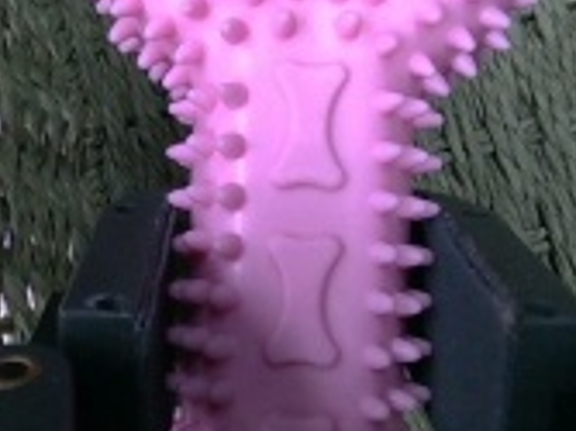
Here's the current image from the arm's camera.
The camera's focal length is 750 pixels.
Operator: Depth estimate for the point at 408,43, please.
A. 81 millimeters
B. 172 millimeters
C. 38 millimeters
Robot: A
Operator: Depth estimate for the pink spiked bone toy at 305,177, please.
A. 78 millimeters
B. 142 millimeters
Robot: A
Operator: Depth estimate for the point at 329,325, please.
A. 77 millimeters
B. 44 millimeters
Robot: A
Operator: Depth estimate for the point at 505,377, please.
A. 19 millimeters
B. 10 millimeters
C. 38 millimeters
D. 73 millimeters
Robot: D
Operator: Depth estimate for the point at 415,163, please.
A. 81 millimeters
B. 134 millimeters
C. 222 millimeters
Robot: A
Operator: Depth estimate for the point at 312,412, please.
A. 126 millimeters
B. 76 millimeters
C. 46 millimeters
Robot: B
